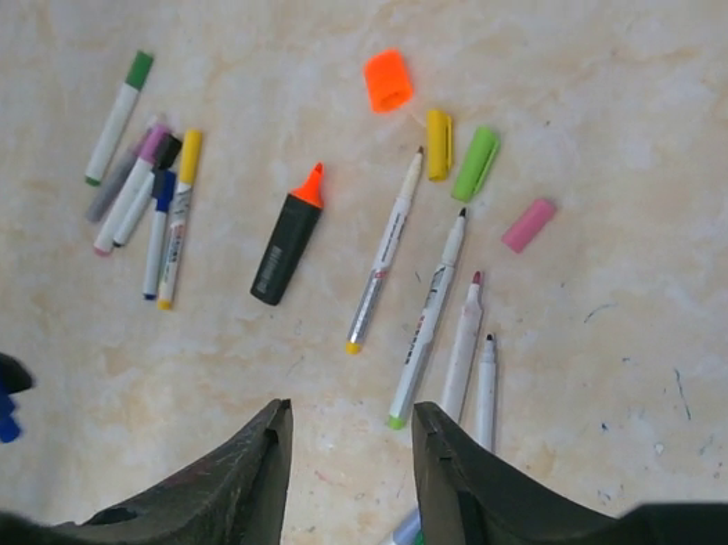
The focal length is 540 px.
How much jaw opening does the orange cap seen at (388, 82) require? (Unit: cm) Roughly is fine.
~3 centimetres
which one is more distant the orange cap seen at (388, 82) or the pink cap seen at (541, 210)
The orange cap
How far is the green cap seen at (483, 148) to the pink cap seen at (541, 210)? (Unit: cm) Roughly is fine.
~5 centimetres
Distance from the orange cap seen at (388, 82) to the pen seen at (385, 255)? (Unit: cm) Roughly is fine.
~11 centimetres
